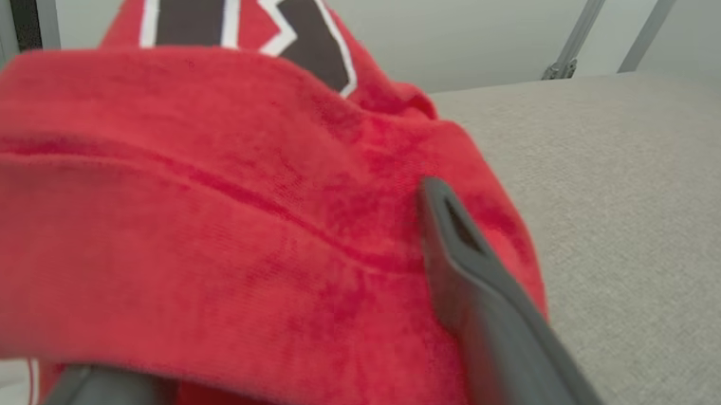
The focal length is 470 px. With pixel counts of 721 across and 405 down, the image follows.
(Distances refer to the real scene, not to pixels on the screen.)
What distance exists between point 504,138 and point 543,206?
0.095m

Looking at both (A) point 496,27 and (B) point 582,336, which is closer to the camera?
(B) point 582,336

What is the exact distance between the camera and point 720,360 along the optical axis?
0.254 m

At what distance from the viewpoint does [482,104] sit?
463 mm

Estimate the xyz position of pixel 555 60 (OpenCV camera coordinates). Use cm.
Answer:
(46.1, -33.9, 109.9)

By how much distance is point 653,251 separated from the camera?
31.3 cm

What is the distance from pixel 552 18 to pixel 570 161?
72.7cm

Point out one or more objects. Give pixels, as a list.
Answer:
- clothing (201, 207)

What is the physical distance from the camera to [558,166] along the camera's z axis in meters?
0.375

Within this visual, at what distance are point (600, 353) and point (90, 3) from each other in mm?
554

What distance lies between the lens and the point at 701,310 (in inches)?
10.98

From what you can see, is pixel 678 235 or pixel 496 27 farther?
pixel 496 27

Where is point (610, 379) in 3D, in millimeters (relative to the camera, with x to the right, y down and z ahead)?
(117, 83, 229)

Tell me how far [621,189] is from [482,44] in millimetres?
615

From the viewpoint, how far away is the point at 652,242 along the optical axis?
12.62 inches

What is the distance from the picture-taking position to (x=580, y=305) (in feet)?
0.855

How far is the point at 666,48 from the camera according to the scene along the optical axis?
94.8 cm
